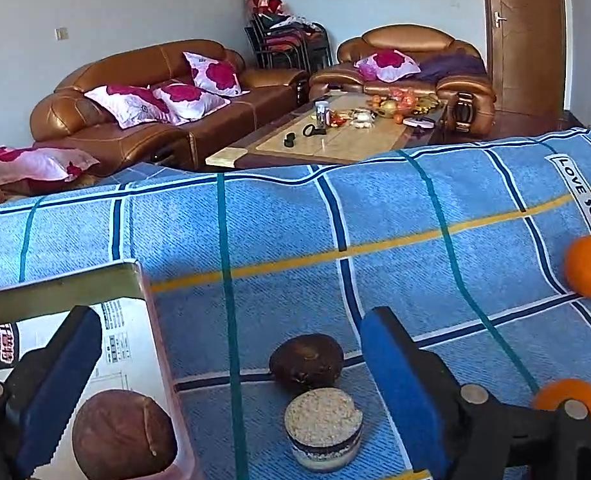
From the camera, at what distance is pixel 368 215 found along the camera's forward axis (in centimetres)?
27.4

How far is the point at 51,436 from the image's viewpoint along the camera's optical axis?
0.07 metres

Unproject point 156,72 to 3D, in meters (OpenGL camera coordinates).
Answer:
(-0.946, 1.172, -2.460)

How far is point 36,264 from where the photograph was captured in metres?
0.24

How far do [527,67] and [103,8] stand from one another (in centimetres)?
386.6

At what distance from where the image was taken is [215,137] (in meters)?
2.16

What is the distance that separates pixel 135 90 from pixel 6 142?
87.0 centimetres

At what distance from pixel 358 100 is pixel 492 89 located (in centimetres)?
143.0

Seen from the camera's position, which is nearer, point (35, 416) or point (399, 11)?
point (35, 416)

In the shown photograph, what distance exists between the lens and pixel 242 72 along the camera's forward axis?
3180 millimetres

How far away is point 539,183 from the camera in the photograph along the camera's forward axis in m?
0.29

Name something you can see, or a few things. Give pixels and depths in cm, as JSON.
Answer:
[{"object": "brown fruit", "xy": [122, 437], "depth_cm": 12.4}]

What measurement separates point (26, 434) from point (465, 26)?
4.18m

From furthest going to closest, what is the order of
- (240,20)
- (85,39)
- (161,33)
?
(240,20), (161,33), (85,39)

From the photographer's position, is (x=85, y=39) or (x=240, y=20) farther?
(x=240, y=20)

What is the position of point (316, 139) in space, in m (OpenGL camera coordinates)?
(0.088, 0.401, -1.552)

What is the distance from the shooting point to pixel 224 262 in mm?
258

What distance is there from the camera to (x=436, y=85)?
278.6cm
